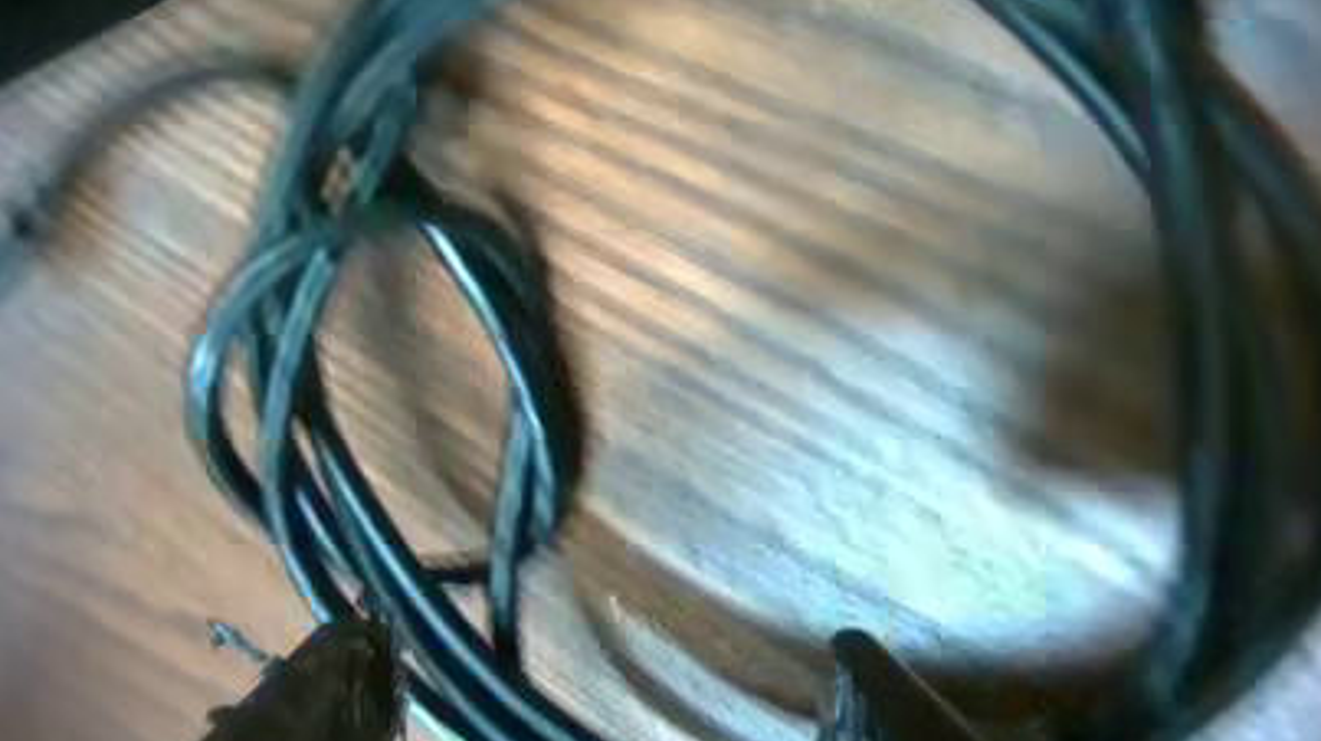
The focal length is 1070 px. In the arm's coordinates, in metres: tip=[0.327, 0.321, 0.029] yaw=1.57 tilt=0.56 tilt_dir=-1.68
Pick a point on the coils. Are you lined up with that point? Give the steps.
Coils: at (398, 362)
Going straight down, the gripper lands at: (787, 488)
Error right in the picture ~ -0.062 m
Error up in the picture ~ 0.001 m
Picture right, in the arm's axes = (cos(yaw), sin(yaw)) = (cos(1.57), sin(1.57)) = (0.001, 1.000)
Picture up, in the arm's axes = (-sin(yaw), cos(yaw)) = (-1.000, 0.001)
Move = error right * picture right + error up * picture up = -0.062 * (0.001, 1.000) + 0.001 * (-1.000, 0.001) = (-0.001, -0.062) m
Goal = tip + move = (0.327, 0.321) + (-0.001, -0.062) = (0.326, 0.259) m
Distance to move = sqrt((-0.001)**2 + (-0.062)**2) = 0.062 m
Lined up (within 0.02 m)? 0.062 >= 0.02, so no
